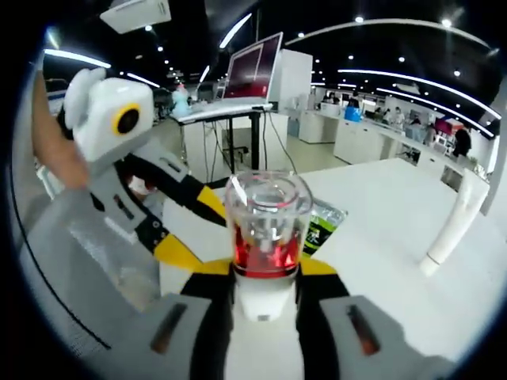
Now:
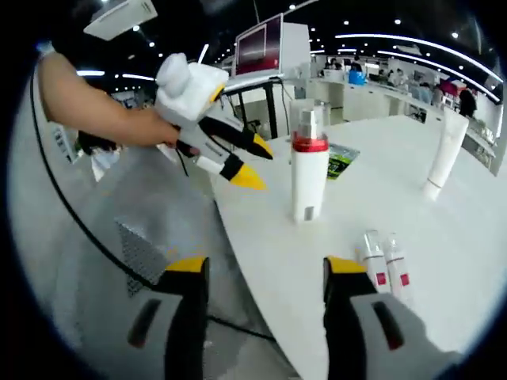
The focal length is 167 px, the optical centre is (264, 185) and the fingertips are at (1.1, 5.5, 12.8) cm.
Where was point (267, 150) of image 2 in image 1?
[218, 212]
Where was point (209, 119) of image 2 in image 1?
[135, 159]
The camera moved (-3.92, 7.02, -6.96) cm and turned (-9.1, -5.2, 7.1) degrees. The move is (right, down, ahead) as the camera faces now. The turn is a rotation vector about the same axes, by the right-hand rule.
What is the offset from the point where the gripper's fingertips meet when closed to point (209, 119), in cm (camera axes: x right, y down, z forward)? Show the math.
Match in image 1: (135, 159)
Lens distortion: too large to triangulate
Estimated depth ≈ 20.9 cm
Right of the camera ≈ -7.6 cm
Down from the camera ≈ -9.1 cm
From the fingertips = (right, down, depth) - fingertips = (-7.6, -9.1, 20.9) - (1.1, 5.5, 12.8) = (-8.7, -14.6, 8.1) cm
Between the fingers? no
